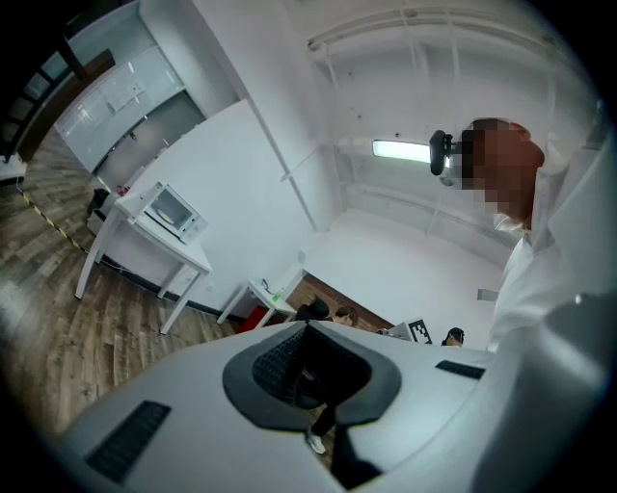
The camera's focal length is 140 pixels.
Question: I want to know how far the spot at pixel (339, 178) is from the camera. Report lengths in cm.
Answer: That's 260.9 cm.

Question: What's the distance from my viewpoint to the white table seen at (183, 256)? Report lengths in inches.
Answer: 32.4 in, roughly.

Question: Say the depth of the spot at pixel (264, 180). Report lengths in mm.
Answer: It's 1678 mm away.

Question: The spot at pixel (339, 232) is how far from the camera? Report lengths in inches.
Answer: Somewhere near 113.0 in.

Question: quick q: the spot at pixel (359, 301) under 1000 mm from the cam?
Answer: no

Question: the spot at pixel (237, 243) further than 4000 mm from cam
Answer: no

